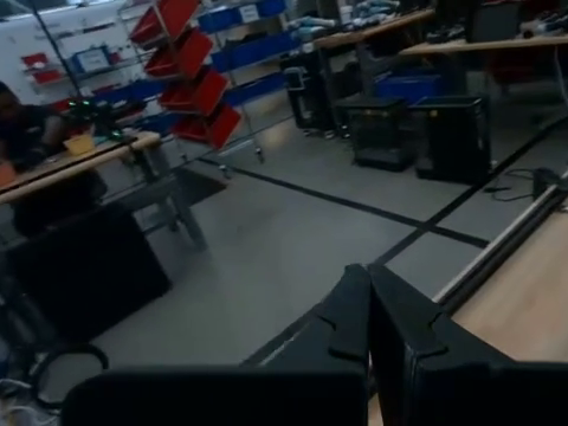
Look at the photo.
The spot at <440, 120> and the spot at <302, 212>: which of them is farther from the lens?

The spot at <302, 212>

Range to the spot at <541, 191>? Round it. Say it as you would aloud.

Two feet

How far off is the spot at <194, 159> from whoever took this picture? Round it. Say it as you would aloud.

Sixteen feet

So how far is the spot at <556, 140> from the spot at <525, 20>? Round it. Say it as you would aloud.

Three feet

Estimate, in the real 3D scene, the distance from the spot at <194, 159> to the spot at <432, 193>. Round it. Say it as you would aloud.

Ten feet

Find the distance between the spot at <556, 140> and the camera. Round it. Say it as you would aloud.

Nine feet

